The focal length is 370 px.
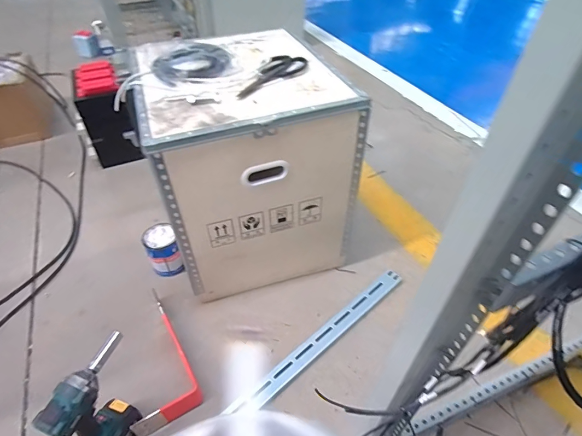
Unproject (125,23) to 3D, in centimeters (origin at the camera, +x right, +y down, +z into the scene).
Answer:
(-110.4, -129.7, 243.8)

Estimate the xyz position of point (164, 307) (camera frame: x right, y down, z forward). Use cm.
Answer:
(-34.9, 24.7, 98.7)

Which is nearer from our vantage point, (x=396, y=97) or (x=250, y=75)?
(x=250, y=75)

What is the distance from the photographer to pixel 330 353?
0.925 m

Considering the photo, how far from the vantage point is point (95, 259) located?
1114 mm

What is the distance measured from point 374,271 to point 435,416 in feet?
1.382

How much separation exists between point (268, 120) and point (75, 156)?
1.151 meters

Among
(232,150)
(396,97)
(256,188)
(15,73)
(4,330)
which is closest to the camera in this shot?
(232,150)

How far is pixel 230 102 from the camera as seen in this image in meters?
0.756

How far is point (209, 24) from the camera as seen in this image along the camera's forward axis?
2.312m

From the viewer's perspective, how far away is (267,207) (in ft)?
2.763

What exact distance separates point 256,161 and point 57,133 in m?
1.316

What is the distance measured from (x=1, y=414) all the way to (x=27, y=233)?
58.0 cm

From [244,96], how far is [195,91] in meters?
0.124

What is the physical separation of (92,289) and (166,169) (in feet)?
1.918

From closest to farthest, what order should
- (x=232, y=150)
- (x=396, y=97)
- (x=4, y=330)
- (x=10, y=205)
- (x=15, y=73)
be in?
(x=232, y=150) < (x=4, y=330) < (x=10, y=205) < (x=15, y=73) < (x=396, y=97)

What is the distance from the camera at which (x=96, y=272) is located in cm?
108.3

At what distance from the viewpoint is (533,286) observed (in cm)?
36.1

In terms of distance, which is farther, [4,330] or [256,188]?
[4,330]

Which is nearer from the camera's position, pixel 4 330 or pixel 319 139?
pixel 319 139

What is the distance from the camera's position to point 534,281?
1.191ft

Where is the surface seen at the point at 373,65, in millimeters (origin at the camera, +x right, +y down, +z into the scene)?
(495, -918, 2264)

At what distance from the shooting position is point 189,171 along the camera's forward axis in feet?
2.335
